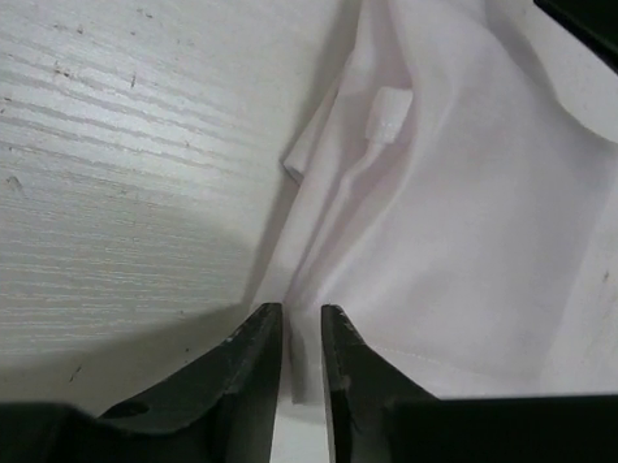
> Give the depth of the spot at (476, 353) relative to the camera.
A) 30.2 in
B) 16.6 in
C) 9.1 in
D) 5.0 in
C
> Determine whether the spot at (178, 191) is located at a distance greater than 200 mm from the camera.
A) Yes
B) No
B
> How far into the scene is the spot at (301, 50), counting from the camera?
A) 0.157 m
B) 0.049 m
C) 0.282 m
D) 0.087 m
A
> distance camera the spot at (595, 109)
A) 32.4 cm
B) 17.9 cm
A
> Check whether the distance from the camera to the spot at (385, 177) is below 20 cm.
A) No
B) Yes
B
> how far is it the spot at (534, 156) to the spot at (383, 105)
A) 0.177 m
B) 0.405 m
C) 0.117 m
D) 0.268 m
C
